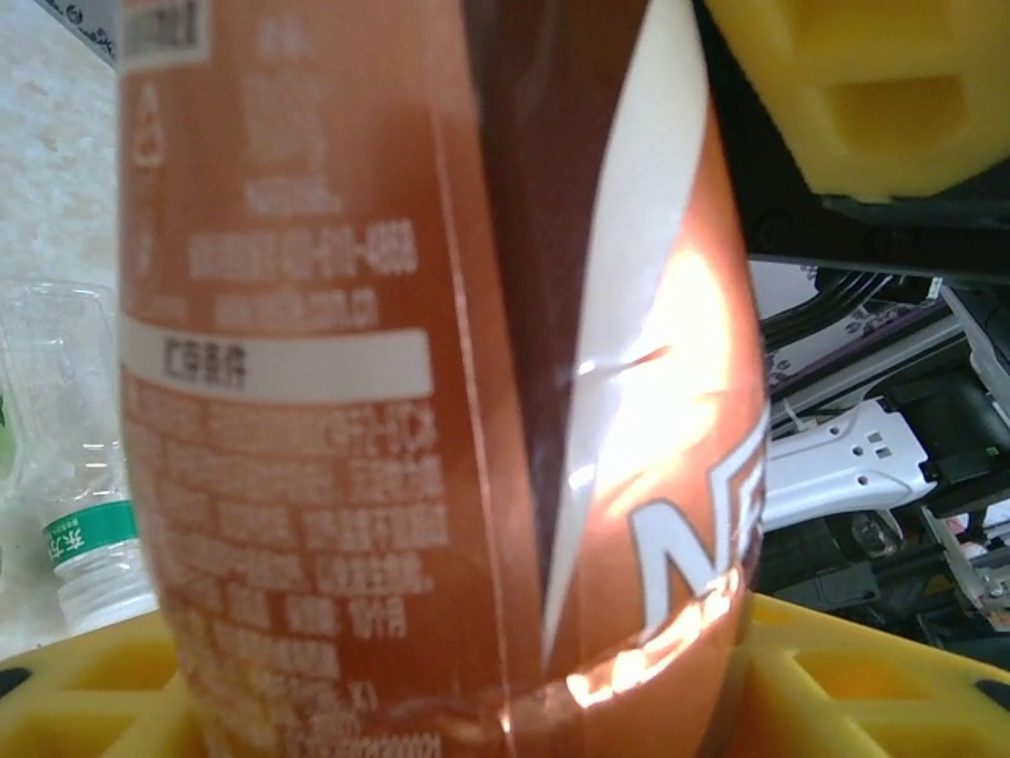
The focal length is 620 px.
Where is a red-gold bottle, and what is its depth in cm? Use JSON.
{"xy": [444, 371], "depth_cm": 4.5}
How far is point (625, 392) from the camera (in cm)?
4.8
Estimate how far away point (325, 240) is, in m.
0.04
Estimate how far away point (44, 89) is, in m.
0.43
